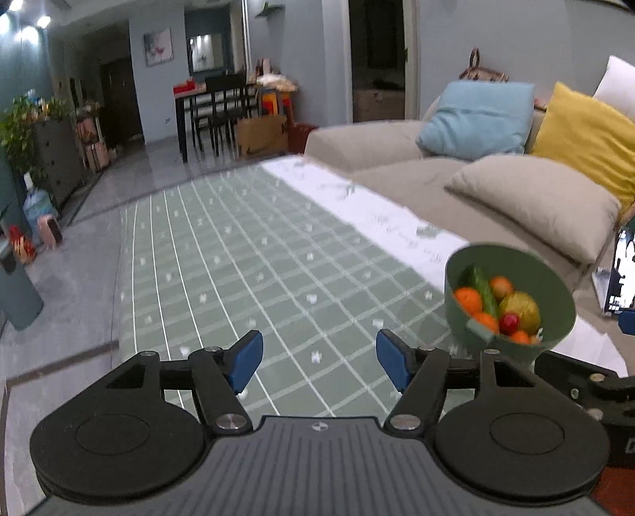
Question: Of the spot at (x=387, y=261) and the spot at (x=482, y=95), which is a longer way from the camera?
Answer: spot at (x=482, y=95)

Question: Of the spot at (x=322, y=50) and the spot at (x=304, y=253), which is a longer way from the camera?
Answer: spot at (x=322, y=50)

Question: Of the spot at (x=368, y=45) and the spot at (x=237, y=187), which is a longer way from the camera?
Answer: spot at (x=368, y=45)

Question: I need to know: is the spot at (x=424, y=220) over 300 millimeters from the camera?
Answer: Yes

